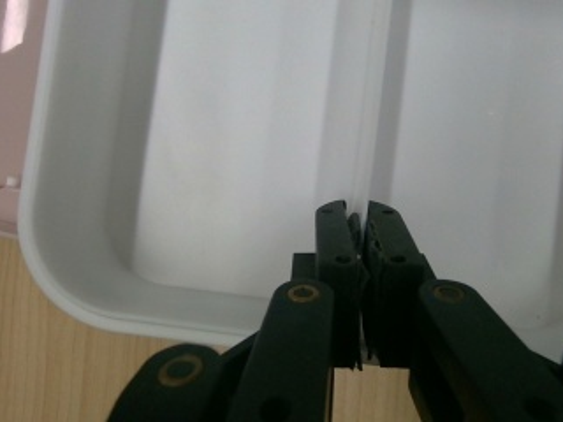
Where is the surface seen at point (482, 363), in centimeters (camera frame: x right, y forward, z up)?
(2.9, 5.3, -2.2)

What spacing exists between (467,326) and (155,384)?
0.049m

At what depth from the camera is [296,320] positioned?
66 mm

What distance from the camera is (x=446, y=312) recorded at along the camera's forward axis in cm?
6.5

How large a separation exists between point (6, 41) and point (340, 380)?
14.27 inches

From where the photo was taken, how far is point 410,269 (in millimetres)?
76

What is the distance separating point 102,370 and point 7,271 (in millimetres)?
114

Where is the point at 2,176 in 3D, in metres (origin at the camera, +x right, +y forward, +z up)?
(-0.216, 0.316, 0.027)

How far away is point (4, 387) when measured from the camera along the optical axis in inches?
13.04

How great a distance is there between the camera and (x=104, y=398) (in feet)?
1.019

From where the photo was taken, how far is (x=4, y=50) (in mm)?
315

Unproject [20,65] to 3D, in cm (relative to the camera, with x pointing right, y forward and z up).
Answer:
(-20.1, 31.3, 11.3)

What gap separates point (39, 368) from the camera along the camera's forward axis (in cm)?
32.4

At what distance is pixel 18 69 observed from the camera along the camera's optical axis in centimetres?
31.3

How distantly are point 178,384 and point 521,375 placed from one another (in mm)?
48

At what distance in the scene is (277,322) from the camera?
0.216 feet
